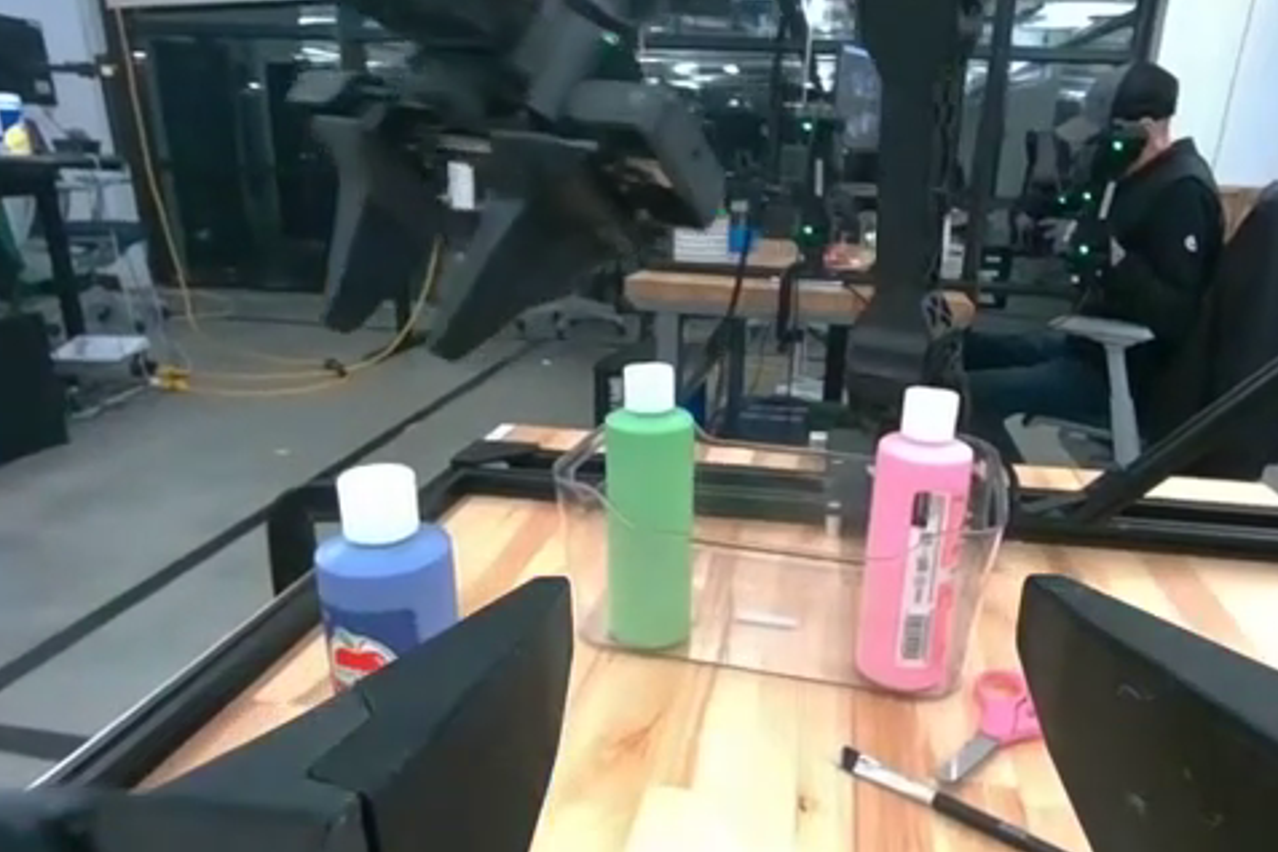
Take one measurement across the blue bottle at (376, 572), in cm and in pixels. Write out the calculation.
Physical size ≈ 4.8 cm
Edge pixels: (316, 582), (453, 561)
Apparent size = √((453 - 316)² + (582 - 561)²) = 139 px
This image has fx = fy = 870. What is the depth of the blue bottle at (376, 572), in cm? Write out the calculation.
Distance = focal length × physical size / apparent size = 870 × 4.8 / 139 = 30.0 cm
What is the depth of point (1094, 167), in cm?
186.0
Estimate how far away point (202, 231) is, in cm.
467.2
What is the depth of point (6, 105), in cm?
317.9
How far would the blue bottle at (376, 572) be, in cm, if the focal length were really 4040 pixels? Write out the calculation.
Distance = focal length × physical size / apparent size = 4040 × 4.8 / 139 = 139.5 cm
